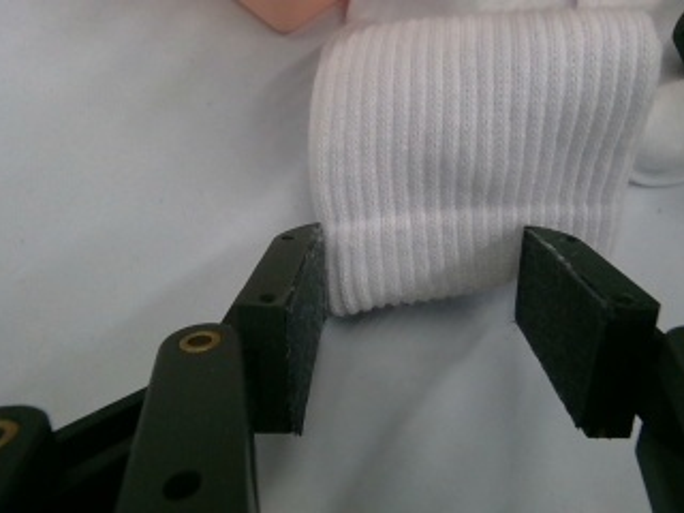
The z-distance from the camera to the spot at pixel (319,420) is 101 millimetres.
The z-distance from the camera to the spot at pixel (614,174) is 88 millimetres.
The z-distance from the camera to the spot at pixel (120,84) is 125 millimetres.
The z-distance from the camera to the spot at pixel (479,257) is 93 millimetres.
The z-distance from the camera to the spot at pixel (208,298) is 108 millimetres.
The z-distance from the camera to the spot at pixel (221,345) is 67 millimetres.
